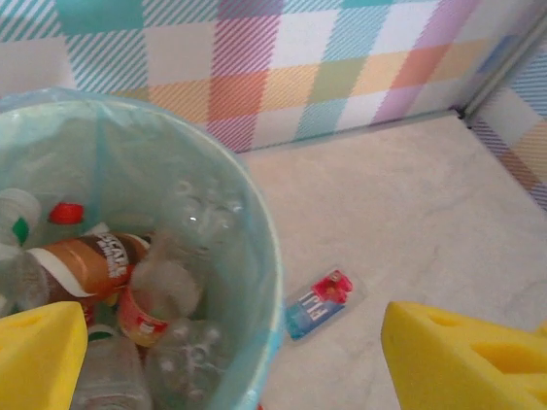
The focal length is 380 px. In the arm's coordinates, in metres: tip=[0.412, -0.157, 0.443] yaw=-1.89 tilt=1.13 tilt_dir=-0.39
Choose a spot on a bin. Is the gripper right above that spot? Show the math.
Bin: at (260, 265)
Where the gripper would land: below the picture
Error right in the picture ~ 0.038 m
Error up in the picture ~ 0.082 m
Picture right, in the arm's axes = (cos(yaw), sin(yaw)) = (cos(-1.89), sin(-1.89)) = (-0.314, -0.949)
Picture up, in the arm's axes = (-sin(yaw), cos(yaw)) = (0.949, -0.314)
Move = error right * picture right + error up * picture up = 0.038 * (-0.314, -0.949) + 0.082 * (0.949, -0.314) = (0.066, -0.062) m
Goal = tip + move = (0.412, -0.157) + (0.066, -0.062) = (0.478, -0.219) m
Distance to move = sqrt(0.066**2 + (-0.062)**2) = 0.091 m
Lined up (within 0.02 m)? 0.091 >= 0.02, so no
